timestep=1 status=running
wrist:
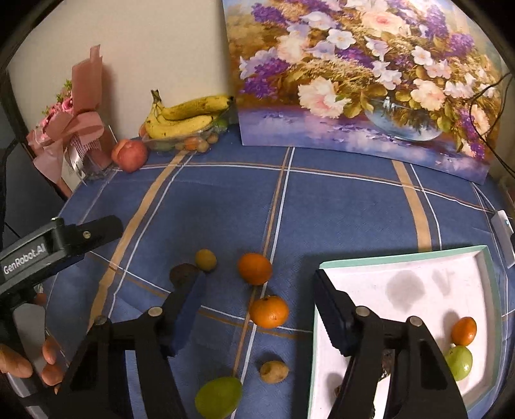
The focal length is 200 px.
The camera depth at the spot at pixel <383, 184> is 26.0 cm.
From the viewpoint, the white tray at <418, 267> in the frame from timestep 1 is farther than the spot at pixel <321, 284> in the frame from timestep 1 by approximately 8.4 cm.
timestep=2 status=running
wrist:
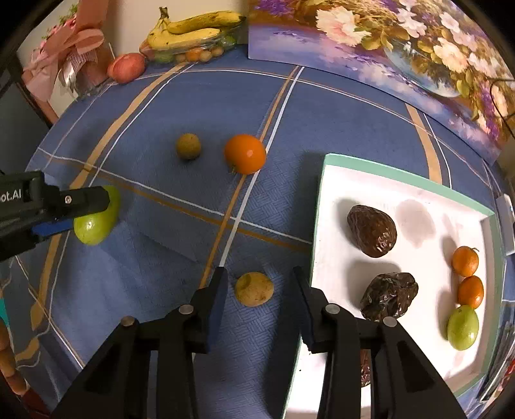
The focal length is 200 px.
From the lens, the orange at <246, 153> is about 14.9 cm away.
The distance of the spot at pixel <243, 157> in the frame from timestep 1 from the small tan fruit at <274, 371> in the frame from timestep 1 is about 32.5 cm.
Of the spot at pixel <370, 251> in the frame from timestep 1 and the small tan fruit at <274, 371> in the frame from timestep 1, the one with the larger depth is the spot at pixel <370, 251> in the frame from timestep 1.
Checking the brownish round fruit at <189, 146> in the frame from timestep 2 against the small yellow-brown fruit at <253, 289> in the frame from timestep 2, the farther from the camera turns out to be the brownish round fruit.
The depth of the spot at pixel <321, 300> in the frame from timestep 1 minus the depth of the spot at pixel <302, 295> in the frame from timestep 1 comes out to -10.2 cm.
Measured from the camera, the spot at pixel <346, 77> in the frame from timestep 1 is 22.9 cm away.
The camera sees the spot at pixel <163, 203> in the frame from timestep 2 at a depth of 16.6 cm.
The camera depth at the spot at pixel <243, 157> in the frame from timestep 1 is 34.3 cm.
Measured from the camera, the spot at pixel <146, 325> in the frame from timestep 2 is 6.7 cm away.
